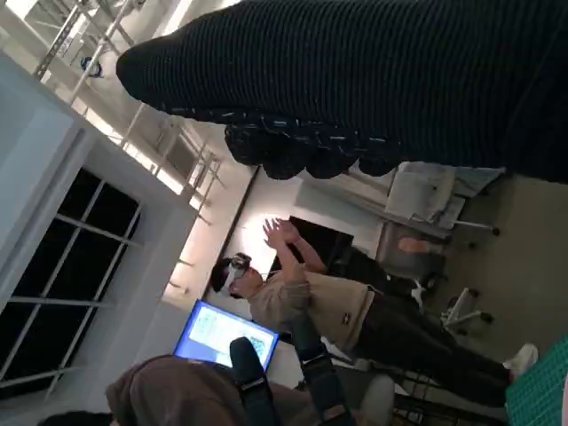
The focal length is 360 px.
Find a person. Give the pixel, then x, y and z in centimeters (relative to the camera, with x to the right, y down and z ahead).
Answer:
(337, 303), at (25.0, 41.7, 163.0)

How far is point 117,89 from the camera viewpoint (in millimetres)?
2789

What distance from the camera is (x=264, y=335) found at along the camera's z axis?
3036 mm

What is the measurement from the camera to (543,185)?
2.277 m

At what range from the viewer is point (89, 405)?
10.280ft

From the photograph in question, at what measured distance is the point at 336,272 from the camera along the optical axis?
2.568 meters

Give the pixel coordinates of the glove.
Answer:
[373,80]
